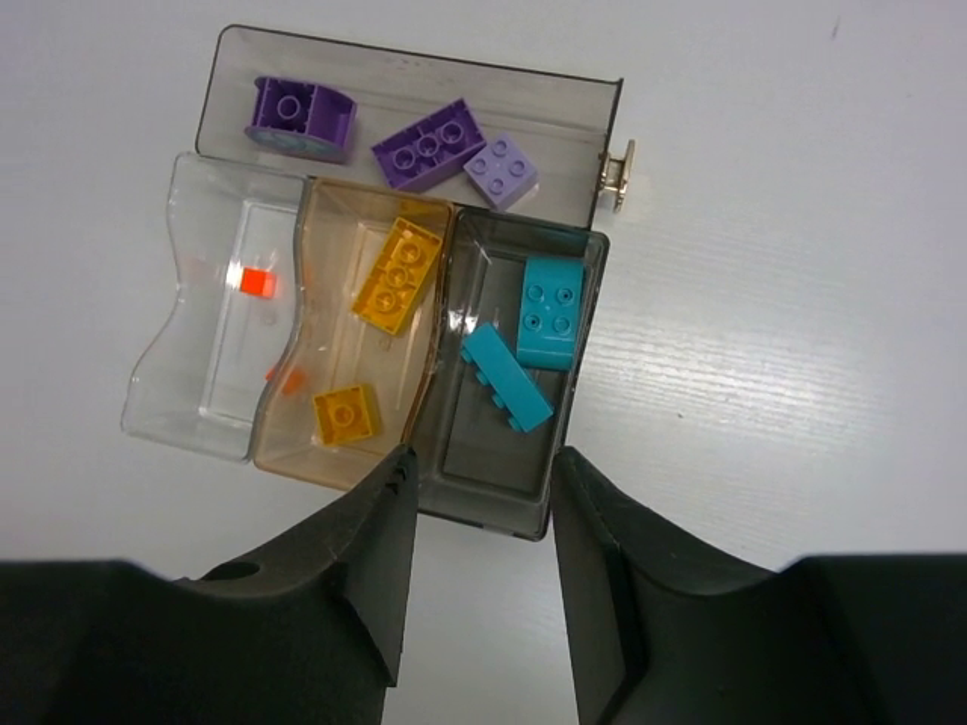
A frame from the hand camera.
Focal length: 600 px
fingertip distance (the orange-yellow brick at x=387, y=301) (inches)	9.0
